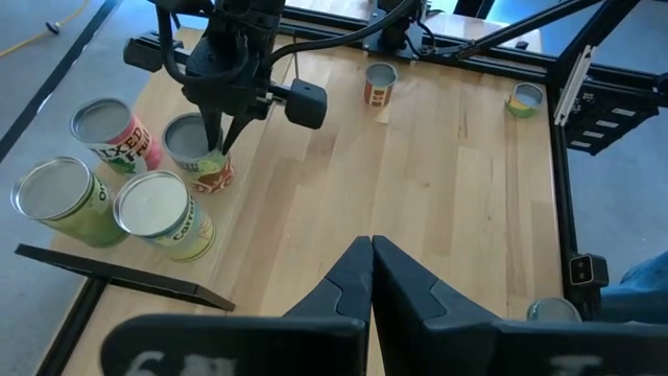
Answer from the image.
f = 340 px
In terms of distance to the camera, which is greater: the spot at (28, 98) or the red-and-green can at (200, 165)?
spot at (28, 98)

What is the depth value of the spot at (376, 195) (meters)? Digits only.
0.606

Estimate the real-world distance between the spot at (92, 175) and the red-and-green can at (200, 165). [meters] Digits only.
0.102

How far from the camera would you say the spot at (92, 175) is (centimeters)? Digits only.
33.3

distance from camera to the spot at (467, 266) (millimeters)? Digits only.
558

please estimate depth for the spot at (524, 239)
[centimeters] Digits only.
58.5

